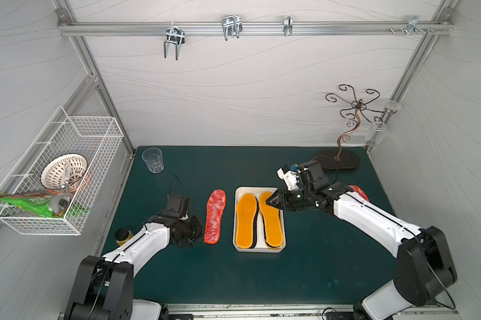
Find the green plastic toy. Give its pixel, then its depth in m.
(42, 204), 0.558 m
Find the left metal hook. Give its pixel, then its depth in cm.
(175, 35), 80.3 cm
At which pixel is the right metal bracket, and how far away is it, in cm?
(413, 24), 78.3 cm
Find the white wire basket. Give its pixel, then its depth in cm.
(55, 186), 65.8 cm
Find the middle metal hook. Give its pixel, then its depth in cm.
(232, 26), 78.6 cm
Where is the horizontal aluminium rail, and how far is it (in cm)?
(446, 24), 79.7 cm
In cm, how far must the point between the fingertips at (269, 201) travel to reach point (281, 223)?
13.9
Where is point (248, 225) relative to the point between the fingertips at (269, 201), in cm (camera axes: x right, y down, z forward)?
-6.9, 10.1, 9.4
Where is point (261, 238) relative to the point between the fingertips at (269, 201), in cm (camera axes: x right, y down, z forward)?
-2.1, 14.4, 7.0
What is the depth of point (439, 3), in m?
0.81
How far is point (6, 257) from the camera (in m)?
0.60
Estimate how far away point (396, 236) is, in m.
0.48
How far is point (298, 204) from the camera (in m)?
0.75
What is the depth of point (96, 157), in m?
0.69
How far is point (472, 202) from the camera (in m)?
0.73
